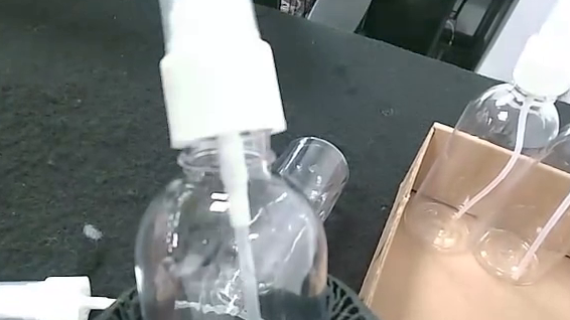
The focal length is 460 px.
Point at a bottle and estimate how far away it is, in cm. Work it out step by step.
Pixel: (515, 116)
Edges: (483, 95), (547, 144)
Span in the image = sqrt((547 - 483)**2 + (144 - 95)**2) = 81 px
Actual span ~ 4.1 cm
Distance = focal length * actual span / span in the image = 460 * 4.1 / 81 = 23.3 cm
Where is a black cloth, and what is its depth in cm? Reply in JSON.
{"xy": [55, 141], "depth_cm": 26.9}
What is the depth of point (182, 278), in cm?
9.9
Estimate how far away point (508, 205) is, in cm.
26.6
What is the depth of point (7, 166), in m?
0.254
